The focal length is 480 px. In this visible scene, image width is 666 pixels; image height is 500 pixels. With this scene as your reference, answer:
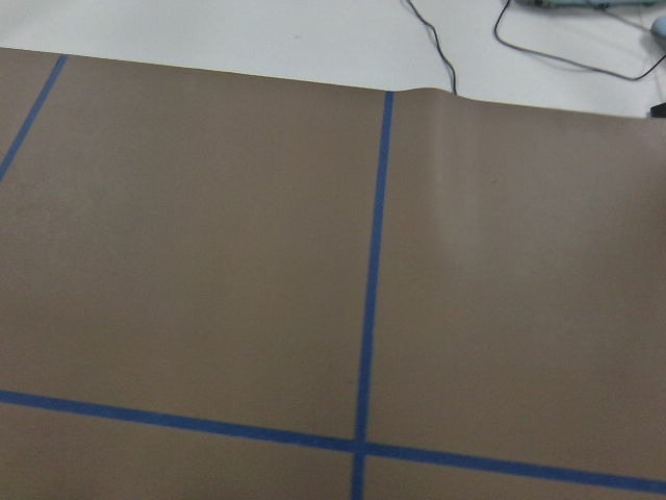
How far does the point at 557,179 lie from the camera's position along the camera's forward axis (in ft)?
1.686

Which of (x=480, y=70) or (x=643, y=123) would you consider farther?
(x=480, y=70)

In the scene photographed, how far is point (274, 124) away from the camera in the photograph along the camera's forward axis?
544 mm

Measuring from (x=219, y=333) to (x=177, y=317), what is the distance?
0.140 feet

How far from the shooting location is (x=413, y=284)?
45.9 centimetres

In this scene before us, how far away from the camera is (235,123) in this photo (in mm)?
544

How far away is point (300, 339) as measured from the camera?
0.434m

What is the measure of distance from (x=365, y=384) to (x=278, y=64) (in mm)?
517

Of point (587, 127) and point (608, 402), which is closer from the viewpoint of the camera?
point (608, 402)

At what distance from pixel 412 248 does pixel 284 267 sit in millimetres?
127

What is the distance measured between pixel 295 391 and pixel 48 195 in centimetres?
32.8

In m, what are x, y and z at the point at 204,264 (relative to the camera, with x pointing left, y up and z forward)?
(0.124, -0.011, 0.466)

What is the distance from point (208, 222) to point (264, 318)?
0.389ft

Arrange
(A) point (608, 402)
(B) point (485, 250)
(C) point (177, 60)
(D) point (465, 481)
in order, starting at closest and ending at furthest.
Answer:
(D) point (465, 481) → (A) point (608, 402) → (B) point (485, 250) → (C) point (177, 60)

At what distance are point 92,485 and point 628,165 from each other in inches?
23.56

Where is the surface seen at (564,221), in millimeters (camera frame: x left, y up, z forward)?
(-235, 32, 491)

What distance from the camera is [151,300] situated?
1.475 feet

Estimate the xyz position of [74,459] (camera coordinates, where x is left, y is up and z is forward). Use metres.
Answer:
(0.209, -0.167, 0.388)

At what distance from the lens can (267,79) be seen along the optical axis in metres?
0.573

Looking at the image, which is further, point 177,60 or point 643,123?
point 177,60

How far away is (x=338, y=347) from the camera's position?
431 mm

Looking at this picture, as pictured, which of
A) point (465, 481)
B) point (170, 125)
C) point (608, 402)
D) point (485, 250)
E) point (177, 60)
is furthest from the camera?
point (177, 60)

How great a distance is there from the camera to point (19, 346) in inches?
16.88
